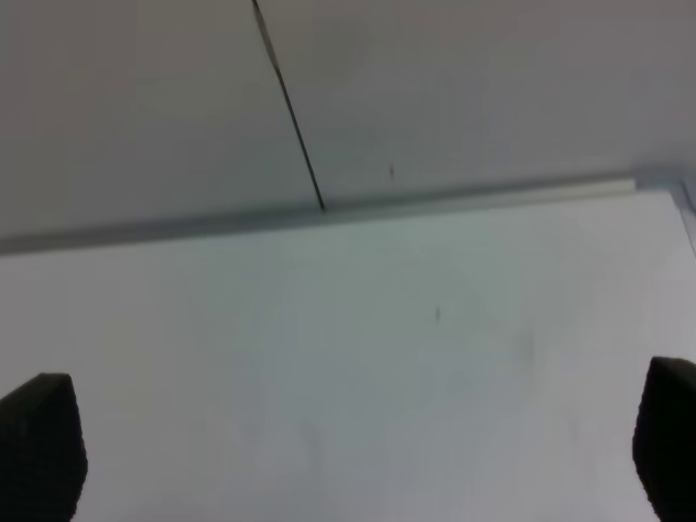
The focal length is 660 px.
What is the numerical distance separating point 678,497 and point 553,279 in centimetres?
42.1

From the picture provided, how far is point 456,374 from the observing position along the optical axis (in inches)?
18.81

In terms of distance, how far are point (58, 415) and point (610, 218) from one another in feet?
1.689

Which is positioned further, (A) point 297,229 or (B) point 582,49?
(A) point 297,229

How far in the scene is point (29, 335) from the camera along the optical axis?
585 millimetres

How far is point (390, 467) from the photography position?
0.443m

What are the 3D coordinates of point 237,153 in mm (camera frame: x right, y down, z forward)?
(-88, -85, 528)

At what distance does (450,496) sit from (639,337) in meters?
0.176

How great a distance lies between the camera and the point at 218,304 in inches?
22.31

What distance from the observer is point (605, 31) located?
427 mm

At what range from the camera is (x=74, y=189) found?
566mm

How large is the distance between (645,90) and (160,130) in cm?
35.4

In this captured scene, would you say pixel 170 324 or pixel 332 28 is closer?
pixel 332 28

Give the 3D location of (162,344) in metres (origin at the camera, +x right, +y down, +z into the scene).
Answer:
(-0.153, 0.069, 0.548)

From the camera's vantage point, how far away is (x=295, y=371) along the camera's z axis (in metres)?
0.504

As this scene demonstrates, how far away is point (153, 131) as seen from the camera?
0.504m

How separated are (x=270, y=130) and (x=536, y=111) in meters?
0.198

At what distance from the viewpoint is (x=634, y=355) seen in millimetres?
463

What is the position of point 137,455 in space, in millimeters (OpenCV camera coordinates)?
(-152, 140, 482)

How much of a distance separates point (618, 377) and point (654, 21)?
231mm
